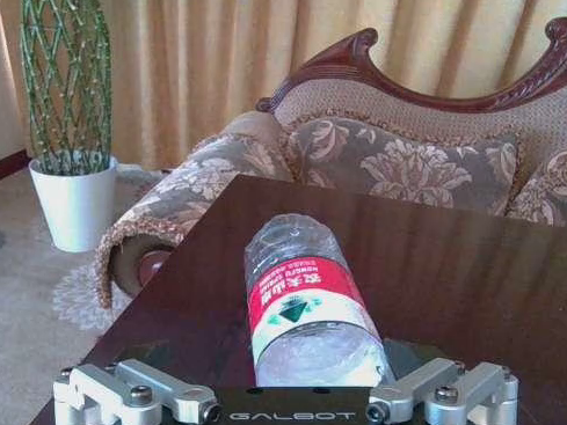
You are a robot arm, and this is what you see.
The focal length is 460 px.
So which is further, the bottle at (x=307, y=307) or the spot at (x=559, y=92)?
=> spot at (x=559, y=92)
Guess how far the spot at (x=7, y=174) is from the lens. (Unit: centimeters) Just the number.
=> 238.8
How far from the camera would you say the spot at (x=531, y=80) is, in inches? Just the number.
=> 59.5
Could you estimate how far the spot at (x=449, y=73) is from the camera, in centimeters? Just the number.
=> 203.8
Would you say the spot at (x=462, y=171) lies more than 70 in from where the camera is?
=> No
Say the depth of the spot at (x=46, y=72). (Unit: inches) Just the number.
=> 63.3
